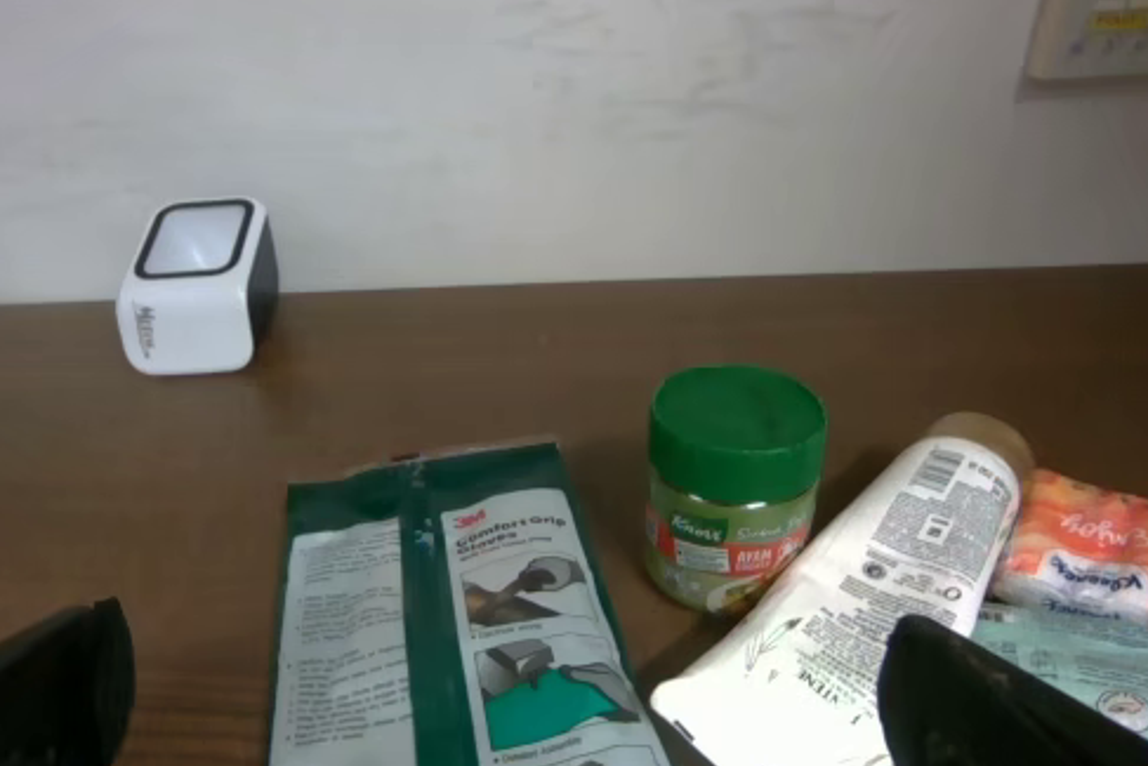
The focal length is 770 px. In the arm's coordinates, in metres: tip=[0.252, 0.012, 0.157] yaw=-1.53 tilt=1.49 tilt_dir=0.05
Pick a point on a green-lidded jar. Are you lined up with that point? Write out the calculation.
Green-lidded jar: pixel (739, 415)
Where the gripper would land if lowered vertically: below the image
Offset right in the image ≈ 0.086 m
Offset up in the image ≈ 0.180 m
Image right, in the arm's axes = (cos(yaw), sin(yaw)) = (cos(-1.53), sin(-1.53)) = (0.041, -0.999)
Image up, in the arm's axes = (-sin(yaw), cos(yaw)) = (0.999, 0.041)
Move = offset right × image right + offset up × image up = 0.086 × (0.041, -0.999) + 0.180 × (0.999, 0.041) = (0.183, -0.079) m
New position = tip + move = (0.252, 0.012) + (0.183, -0.079) = (0.435, -0.067) m
Distance to move = √(0.183² + (-0.079)²) = 0.199 m
Lined up (within 0.02 m)? 0.199 ≥ 0.02, so no
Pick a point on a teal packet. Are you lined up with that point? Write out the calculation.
Teal packet: pixel (451, 675)
Where the gripper would land if lowered vertically: below the image
Offset right in the image ≈ -0.027 m
Offset up in the image ≈ 0.122 m
Image right, in the arm's axes = (cos(yaw), sin(yaw)) = (cos(-1.53), sin(-1.53)) = (0.041, -0.999)
Image up, in the arm's axes = (-sin(yaw), cos(yaw)) = (0.999, 0.041)
Move = offset right × image right + offset up × image up = -0.027 × (0.041, -0.999) + 0.122 × (0.999, 0.041) = (0.121, 0.032) m
New position = tip + move = (0.252, 0.012) + (0.121, 0.032) = (0.373, 0.044) m
Distance to move = √(0.121² + 0.032²) = 0.125 m
Lined up (within 0.02 m)? 0.125 ≥ 0.02, so no
